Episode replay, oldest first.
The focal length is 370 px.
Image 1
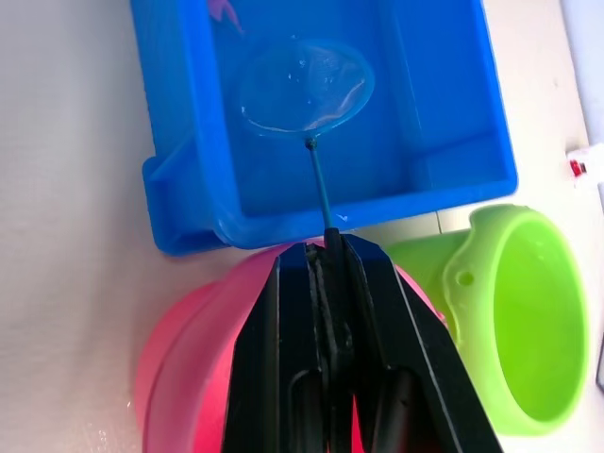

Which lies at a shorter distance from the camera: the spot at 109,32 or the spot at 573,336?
The spot at 109,32.

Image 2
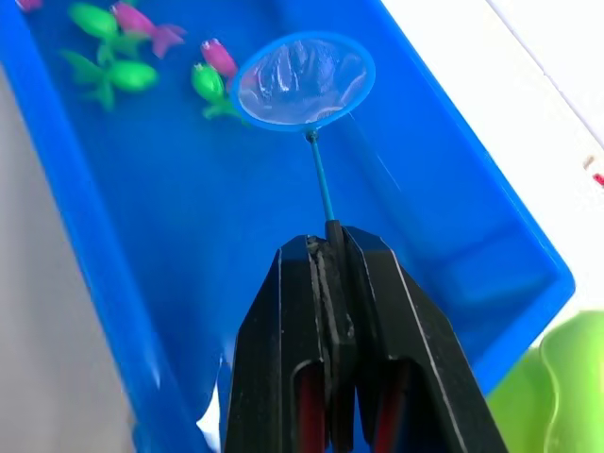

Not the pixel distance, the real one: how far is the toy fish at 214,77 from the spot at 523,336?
19.9 centimetres.

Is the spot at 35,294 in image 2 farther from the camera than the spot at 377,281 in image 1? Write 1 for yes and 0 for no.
1

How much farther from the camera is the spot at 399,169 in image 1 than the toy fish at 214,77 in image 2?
7.1 centimetres.

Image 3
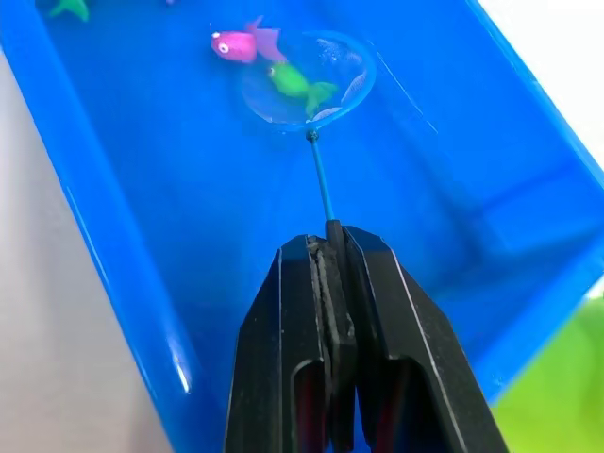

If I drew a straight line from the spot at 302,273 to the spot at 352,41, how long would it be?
15.9 centimetres.

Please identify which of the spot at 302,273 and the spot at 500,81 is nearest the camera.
The spot at 302,273.

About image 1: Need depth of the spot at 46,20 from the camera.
16.7 centimetres.

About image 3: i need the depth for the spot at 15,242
13.5 centimetres.

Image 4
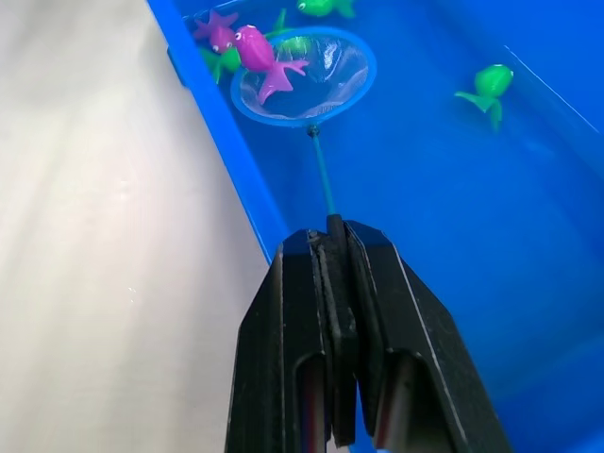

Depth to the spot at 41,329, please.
19.8 centimetres.

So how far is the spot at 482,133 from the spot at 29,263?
27.2 centimetres.

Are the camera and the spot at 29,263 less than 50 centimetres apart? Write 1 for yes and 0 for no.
1

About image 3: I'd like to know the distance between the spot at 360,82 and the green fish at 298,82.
3.0 centimetres.

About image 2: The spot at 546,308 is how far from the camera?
17.3 centimetres.

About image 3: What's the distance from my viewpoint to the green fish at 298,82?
18.0 centimetres.

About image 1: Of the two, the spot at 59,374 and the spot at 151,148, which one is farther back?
The spot at 151,148.

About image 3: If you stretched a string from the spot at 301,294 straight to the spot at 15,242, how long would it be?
12.6 centimetres.

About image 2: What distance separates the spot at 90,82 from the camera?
18.0 centimetres.

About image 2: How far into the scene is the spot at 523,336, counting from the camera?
15.9 centimetres.

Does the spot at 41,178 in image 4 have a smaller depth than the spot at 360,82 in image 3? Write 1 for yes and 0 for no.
0

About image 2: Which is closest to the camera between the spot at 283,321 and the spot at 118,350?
The spot at 283,321.

